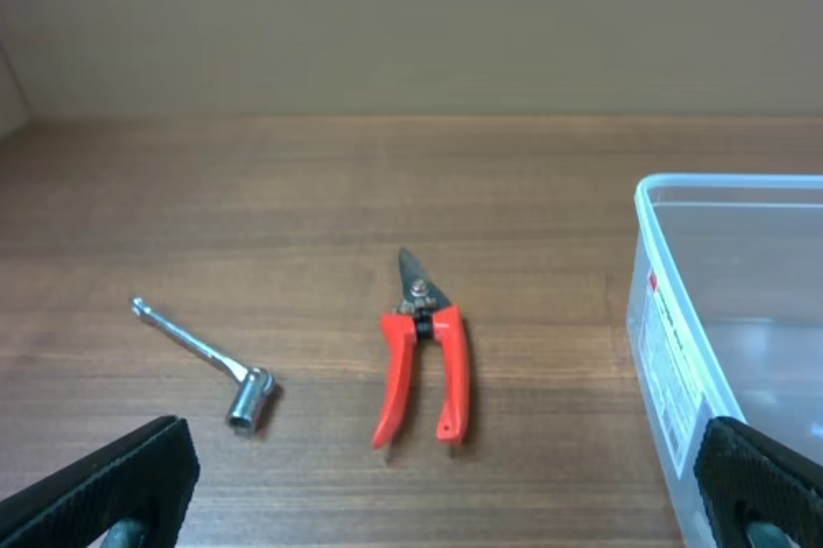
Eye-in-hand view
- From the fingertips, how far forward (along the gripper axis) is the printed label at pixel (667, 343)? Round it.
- ~4 inches
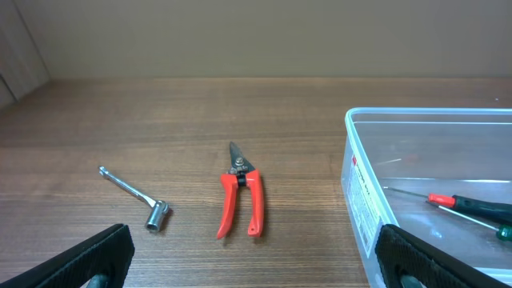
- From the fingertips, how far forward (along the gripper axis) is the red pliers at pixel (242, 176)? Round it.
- ~8 inches
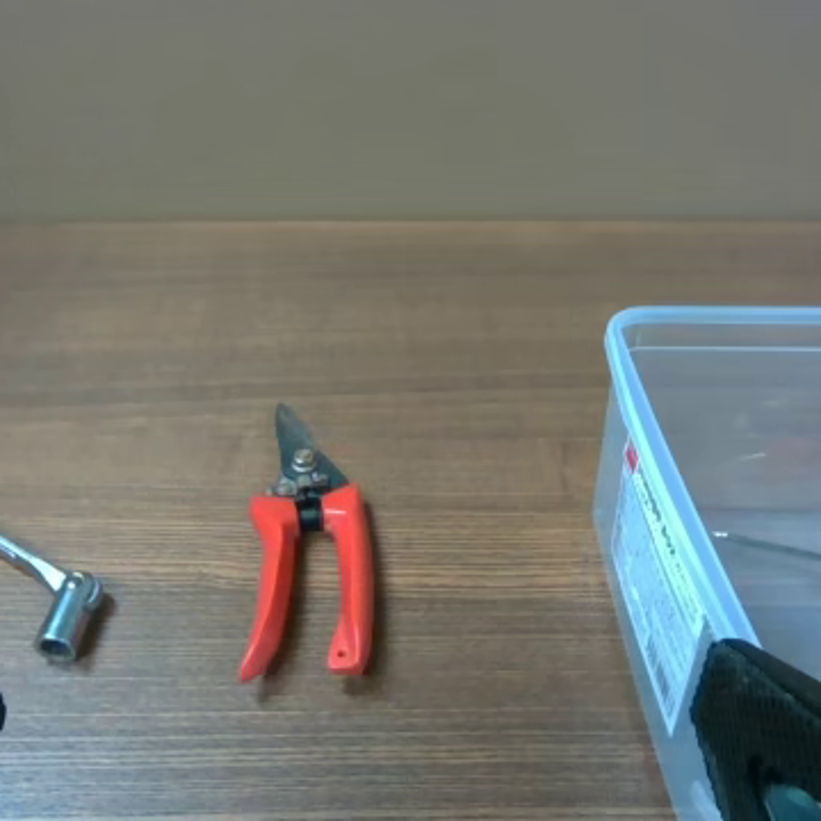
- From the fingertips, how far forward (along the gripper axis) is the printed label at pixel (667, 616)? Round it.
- ~4 inches
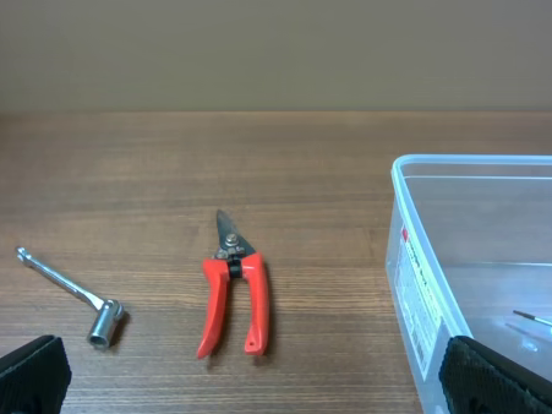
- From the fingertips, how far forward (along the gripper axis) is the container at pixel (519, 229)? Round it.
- ~8 inches
